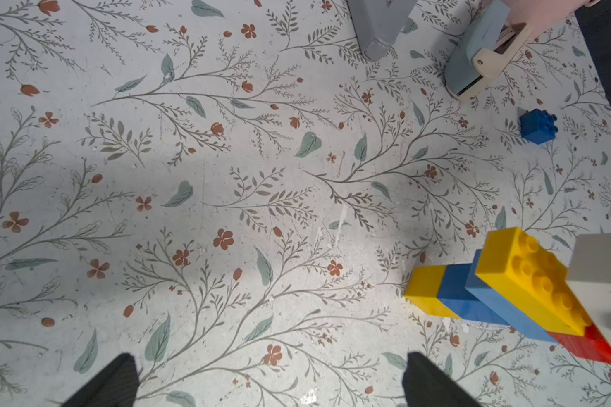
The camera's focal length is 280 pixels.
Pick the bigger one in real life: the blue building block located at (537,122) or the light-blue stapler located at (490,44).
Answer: the light-blue stapler
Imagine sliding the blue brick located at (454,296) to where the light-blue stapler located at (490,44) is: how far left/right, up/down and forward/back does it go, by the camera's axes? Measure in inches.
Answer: 4.7 inches right, 9.9 inches up and 4.4 inches forward
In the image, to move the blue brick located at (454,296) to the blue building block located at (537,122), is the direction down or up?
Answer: up
